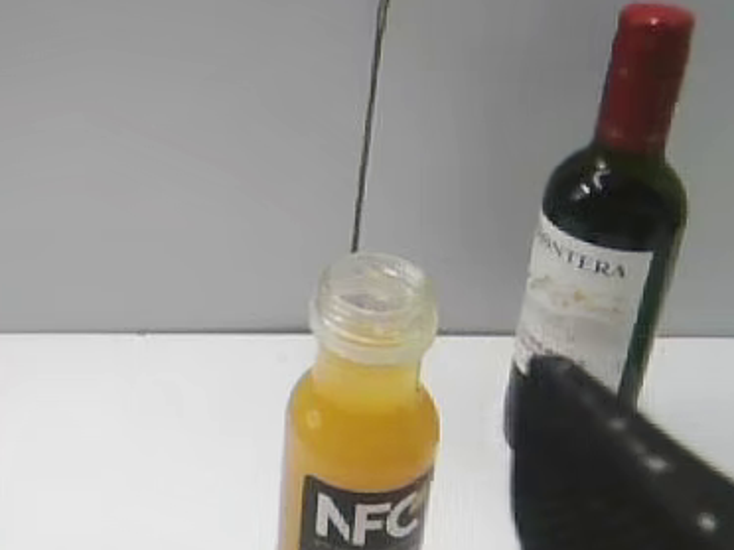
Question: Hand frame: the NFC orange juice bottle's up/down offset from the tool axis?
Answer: down by 4.2 inches

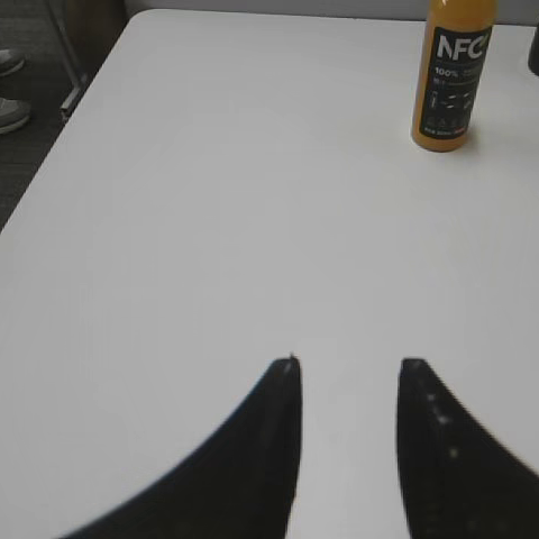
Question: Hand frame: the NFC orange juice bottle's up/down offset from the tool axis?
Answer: up by 3.2 inches

